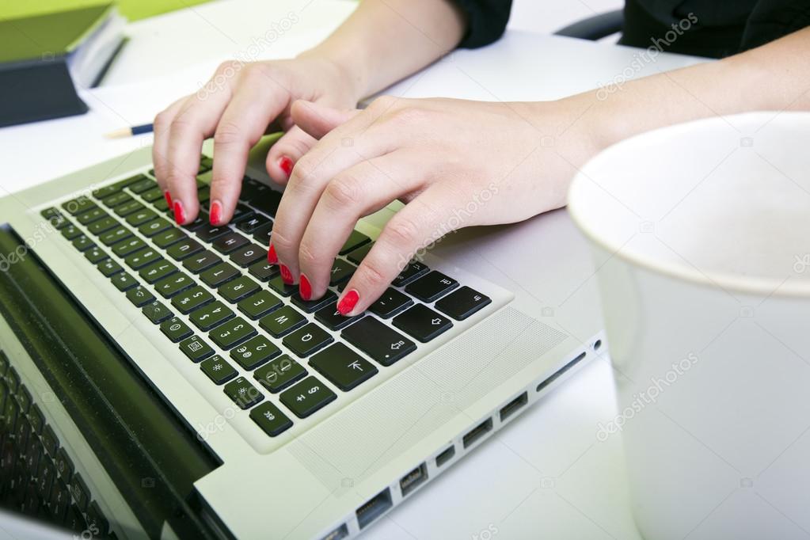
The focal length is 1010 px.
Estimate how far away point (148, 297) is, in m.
0.537
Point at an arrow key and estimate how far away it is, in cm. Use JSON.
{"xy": [422, 322], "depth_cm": 48.2}
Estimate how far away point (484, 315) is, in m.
0.483
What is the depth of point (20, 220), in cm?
65.2
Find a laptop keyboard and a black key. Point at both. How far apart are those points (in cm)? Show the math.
Laptop keyboard: at (255, 298), depth ≈ 52.0 cm
Black key: at (378, 340), depth ≈ 47.5 cm
Offset in the image plane ≈ 6.7 cm
Depth offset = 52.0 − 47.5 = 4.5 cm
Straight-line distance = √(offset in the image plane² + depth offset²) = √(6.7² + 4.5²) = 8.1 cm
